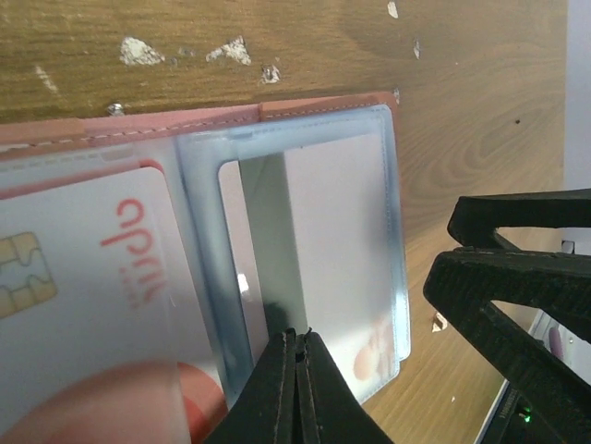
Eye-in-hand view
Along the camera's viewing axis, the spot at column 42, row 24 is 2.4 inches out.
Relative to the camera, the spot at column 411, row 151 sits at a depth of 6.1 inches.
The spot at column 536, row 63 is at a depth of 11.3 inches.
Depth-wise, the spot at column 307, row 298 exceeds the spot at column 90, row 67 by 1.3 inches.
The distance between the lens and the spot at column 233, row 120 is 3.5 inches.
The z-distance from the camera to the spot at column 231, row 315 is 3.3 inches.
